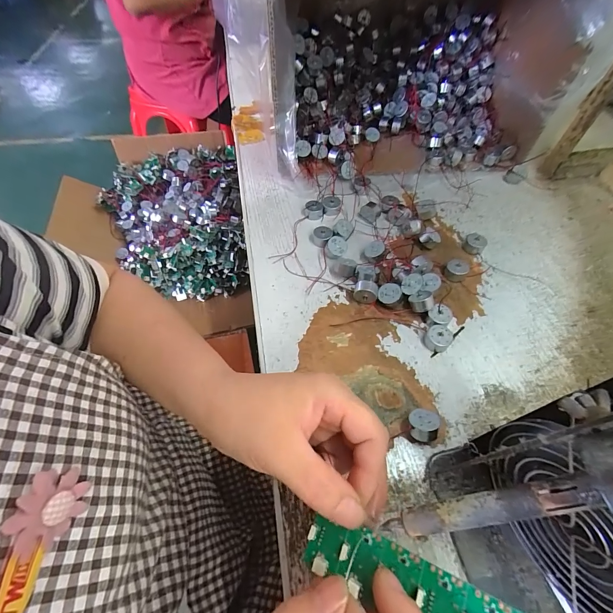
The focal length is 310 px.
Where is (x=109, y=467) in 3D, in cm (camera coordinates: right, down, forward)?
(-12.1, 9.9, 19.2)

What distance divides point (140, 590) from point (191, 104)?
134.9cm

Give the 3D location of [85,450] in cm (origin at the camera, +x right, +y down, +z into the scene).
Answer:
(-12.9, 8.4, 18.2)

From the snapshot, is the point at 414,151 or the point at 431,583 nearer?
the point at 431,583

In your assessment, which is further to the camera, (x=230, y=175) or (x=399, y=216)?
(x=230, y=175)

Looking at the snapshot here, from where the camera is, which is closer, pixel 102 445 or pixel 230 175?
pixel 102 445

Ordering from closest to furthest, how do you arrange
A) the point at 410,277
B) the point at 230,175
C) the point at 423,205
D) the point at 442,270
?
the point at 410,277
the point at 442,270
the point at 423,205
the point at 230,175

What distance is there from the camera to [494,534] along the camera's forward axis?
0.217 m

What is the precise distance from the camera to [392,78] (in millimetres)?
517

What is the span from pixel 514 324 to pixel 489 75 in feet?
1.404

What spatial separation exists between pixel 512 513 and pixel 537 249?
0.356m

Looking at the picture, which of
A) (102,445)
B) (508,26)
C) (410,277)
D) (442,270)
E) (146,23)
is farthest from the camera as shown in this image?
(146,23)

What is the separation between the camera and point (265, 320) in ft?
1.040

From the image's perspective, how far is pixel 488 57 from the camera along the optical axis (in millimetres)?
487

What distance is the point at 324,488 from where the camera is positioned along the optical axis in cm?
15.8

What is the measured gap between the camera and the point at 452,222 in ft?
1.338

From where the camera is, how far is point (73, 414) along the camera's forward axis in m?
0.184

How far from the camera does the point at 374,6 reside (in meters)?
0.531

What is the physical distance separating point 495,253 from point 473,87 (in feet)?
1.064

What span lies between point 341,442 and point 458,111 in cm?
55.8

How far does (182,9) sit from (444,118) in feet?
3.173

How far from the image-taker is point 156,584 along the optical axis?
232 millimetres

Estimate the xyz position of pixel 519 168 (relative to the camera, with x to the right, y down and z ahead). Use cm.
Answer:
(30.6, -19.9, 44.9)
